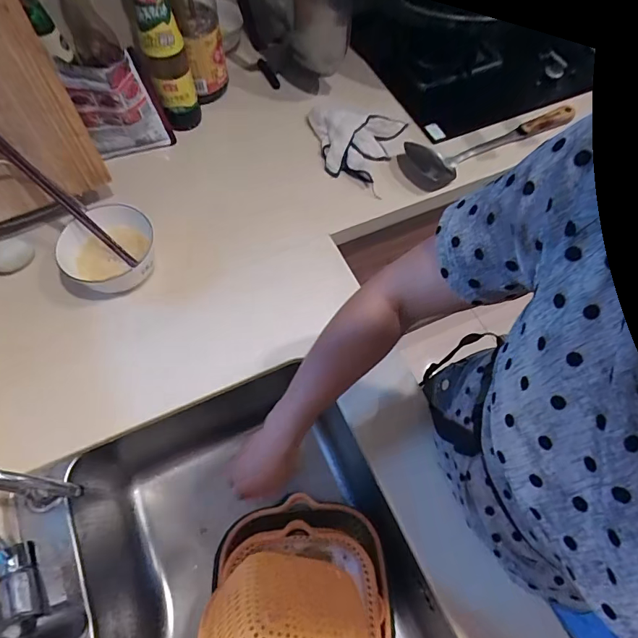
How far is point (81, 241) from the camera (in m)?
0.588
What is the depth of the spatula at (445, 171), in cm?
78.2
